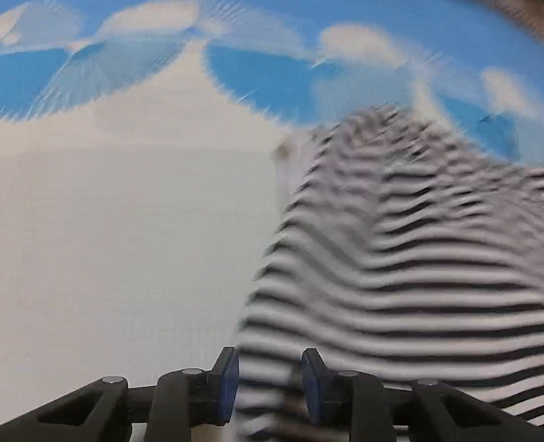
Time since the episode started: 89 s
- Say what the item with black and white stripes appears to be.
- a piece of striped fabric
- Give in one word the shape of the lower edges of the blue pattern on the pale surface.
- Curved
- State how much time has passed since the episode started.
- 89 seconds have passed since the episode started.
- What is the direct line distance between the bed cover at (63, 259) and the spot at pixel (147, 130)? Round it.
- 14cm
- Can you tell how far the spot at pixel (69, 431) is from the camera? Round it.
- 6cm
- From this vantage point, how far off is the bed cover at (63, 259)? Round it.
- 23cm
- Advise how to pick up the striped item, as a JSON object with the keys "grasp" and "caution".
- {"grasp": "pinch a raised fold of the fabric between the fingers", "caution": "avoid also gripping the surface underneath"}
